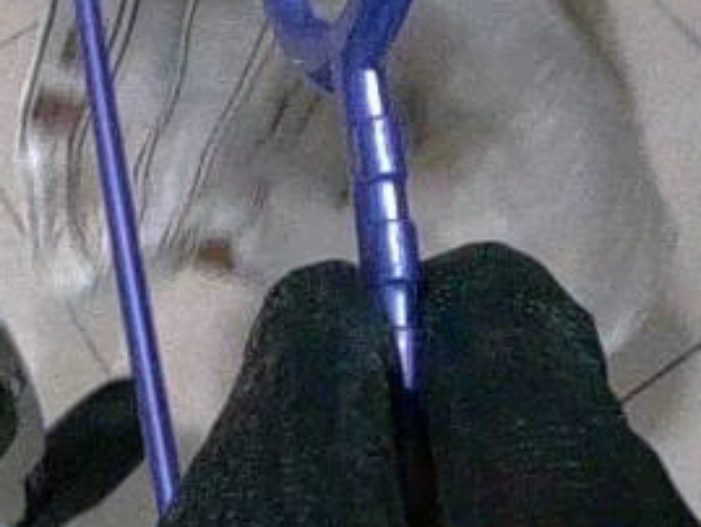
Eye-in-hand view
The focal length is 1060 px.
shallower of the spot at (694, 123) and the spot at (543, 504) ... The spot at (543, 504)
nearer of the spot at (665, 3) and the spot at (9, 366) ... The spot at (9, 366)
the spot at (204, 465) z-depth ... 7 cm
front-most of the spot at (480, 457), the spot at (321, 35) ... The spot at (480, 457)
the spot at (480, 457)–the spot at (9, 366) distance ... 48 cm
